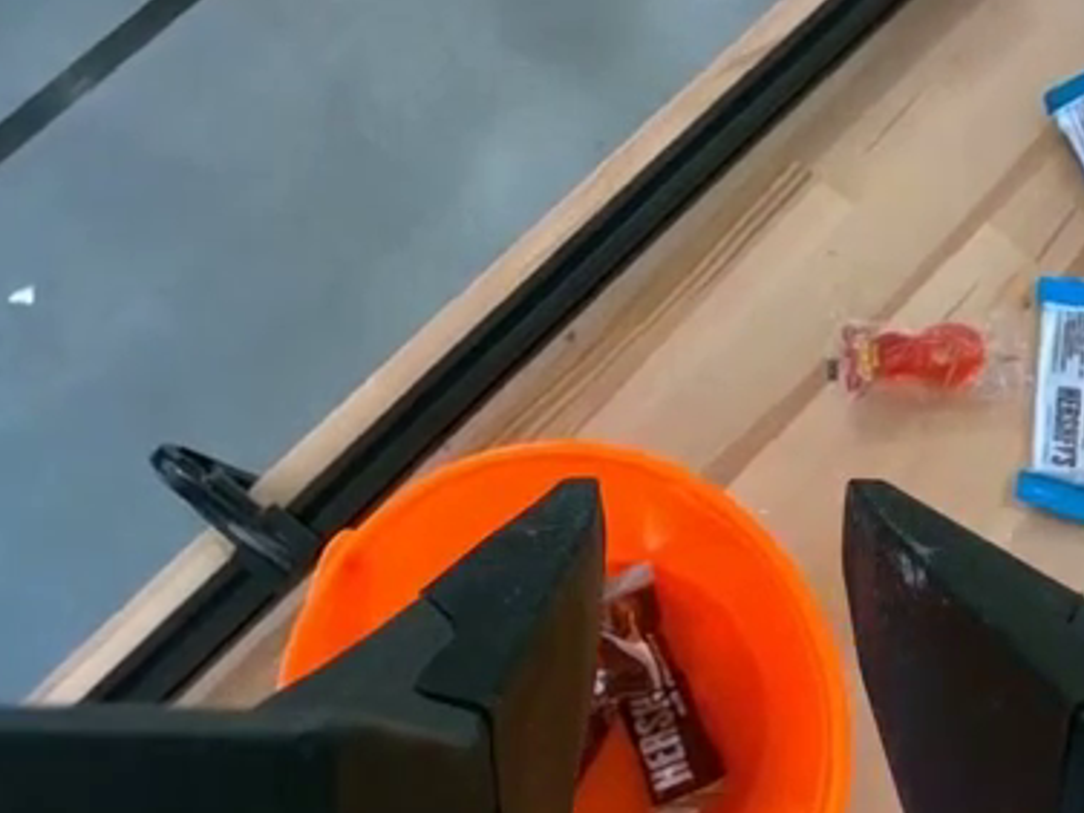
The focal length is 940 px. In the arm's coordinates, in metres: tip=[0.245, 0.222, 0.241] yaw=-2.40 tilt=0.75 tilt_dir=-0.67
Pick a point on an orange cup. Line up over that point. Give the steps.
Orange cup: at (742, 615)
Where the gripper would land: (771, 648)
Gap right in the image ≈ -0.008 m
Gap up in the image ≈ 0.009 m
Image right, in the arm's axes = (cos(yaw), sin(yaw)) = (cos(-2.40), sin(-2.40)) = (-0.737, -0.675)
Image up, in the arm's axes = (-sin(yaw), cos(yaw)) = (0.675, -0.737)
Move = gap right · image right + gap up · image up = -0.008 · (-0.737, -0.675) + 0.009 · (0.675, -0.737) = (0.012, -0.001) m
Target = tip + move = (0.245, 0.222) + (0.012, -0.001) = (0.257, 0.221) m
Distance to move = √(0.012² + (-0.001)²) = 0.012 m
Lined up before moving (within 0.02 m)? 0.012 < 0.02, so yes
